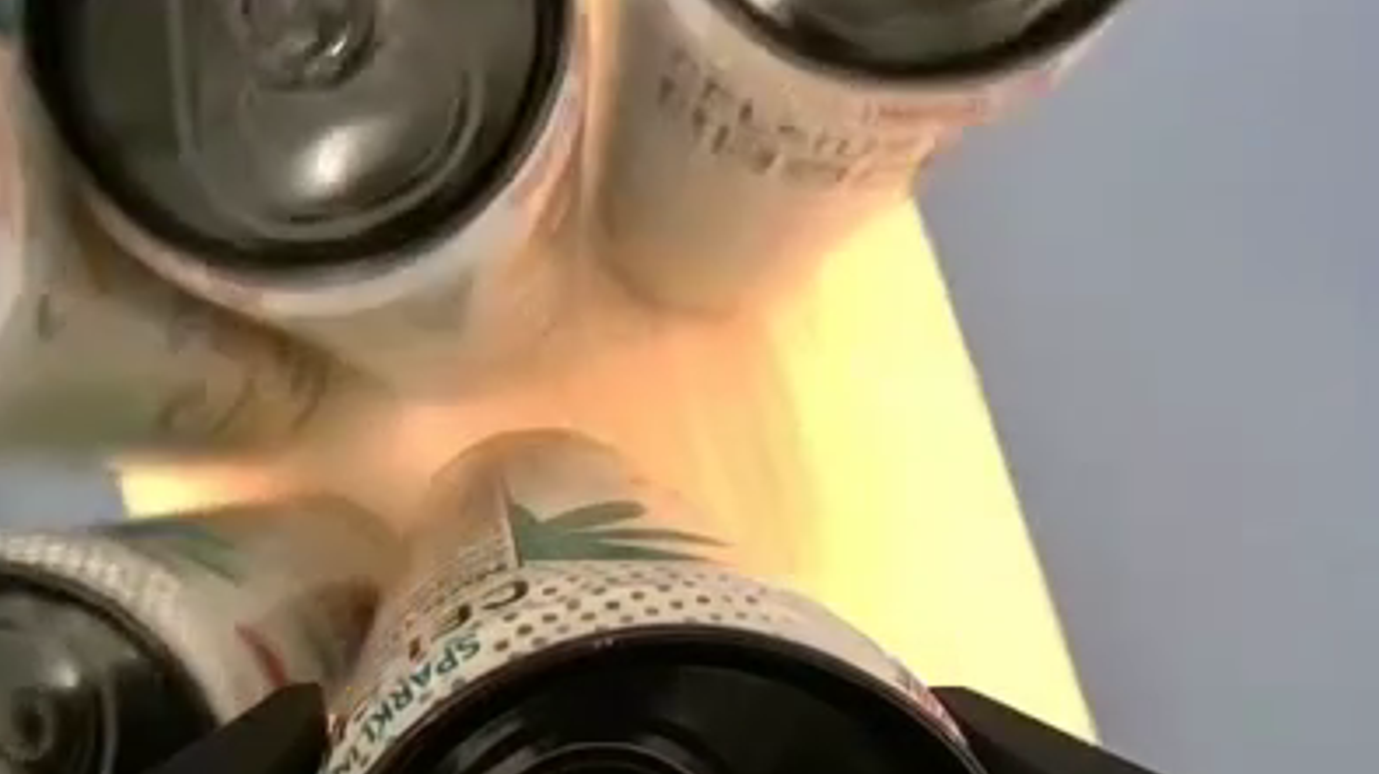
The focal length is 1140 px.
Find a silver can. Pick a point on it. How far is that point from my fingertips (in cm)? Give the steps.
Where the fingertips would meet: pixel (630, 740), depth: about 11.0 cm
Silver can: pixel (309, 57), depth: about 11.6 cm
Ahead = object depth - fingertip depth = 11.6 - 11.0 = 0.6 cm
Right of the fingertips: about -3.2 cm
Down from the fingertips: about -6.9 cm
Straight-line distance = sqrt(ahead^2 + right^2 + down^2) = sqrt(0.6^2 + (-3.2)^2 + (-6.9)^2) = 7.6 cm
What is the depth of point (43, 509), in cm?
31.5
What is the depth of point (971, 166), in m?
0.310
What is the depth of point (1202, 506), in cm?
30.8
